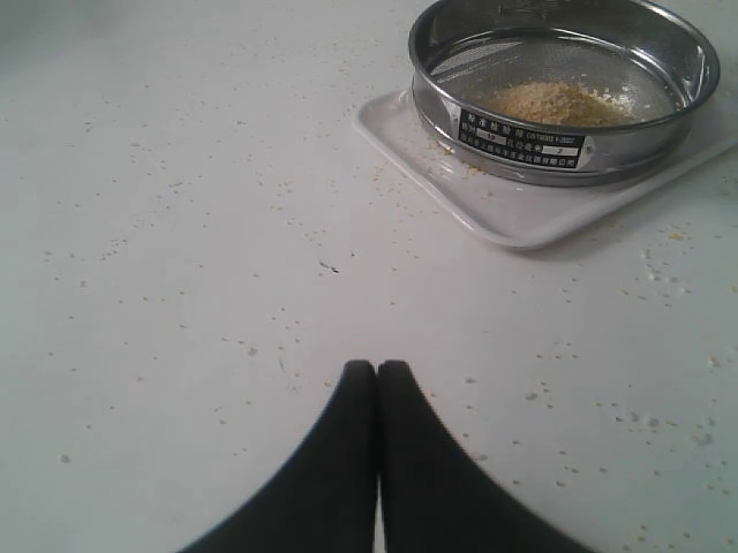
Operator: From the gripper's fingertips, what is the position of the small dark label, in centimeters? Axes: x right, y down, z forward.
Robot: (8.0, -9.8, 22.3)
Operator: where's the sieve relative to the fingertips? xyz in centimeters, axes x right, y down, z forward
Robot: (19.9, -18.6, 32.3)
